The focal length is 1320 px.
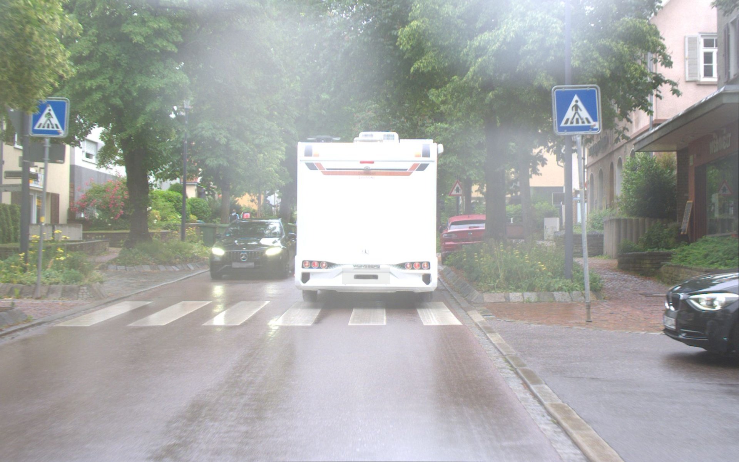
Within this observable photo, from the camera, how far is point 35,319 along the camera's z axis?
1803cm

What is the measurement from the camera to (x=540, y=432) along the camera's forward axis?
8947 mm

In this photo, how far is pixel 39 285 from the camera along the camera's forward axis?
2261 cm

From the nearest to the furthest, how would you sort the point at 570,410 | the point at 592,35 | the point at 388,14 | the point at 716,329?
the point at 570,410 < the point at 716,329 < the point at 592,35 < the point at 388,14

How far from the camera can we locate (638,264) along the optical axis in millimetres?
31288

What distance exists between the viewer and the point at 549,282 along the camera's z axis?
22514 millimetres

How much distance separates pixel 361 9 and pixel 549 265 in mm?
8177

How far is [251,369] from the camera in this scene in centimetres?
1269

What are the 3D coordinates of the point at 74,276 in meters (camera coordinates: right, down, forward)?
(-5.04, 0.85, 22.75)

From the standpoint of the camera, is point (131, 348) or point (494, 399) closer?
point (494, 399)

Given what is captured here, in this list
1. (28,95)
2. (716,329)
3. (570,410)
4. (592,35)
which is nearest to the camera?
(570,410)

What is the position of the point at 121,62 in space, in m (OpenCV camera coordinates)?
(-5.96, -3.94, 32.04)

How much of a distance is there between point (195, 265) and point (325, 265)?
14.8m

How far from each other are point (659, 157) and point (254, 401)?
97.1 ft

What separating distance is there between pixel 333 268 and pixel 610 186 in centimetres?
3776

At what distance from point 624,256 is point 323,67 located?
11.3 meters

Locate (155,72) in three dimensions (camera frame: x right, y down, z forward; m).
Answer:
(-5.18, -3.76, 32.35)

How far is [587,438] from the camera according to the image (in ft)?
29.1

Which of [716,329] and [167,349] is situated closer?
[716,329]

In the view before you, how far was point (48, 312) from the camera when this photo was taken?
65.2 feet

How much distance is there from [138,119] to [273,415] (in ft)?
77.4

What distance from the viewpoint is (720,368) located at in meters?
12.8

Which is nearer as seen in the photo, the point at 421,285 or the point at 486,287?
the point at 421,285
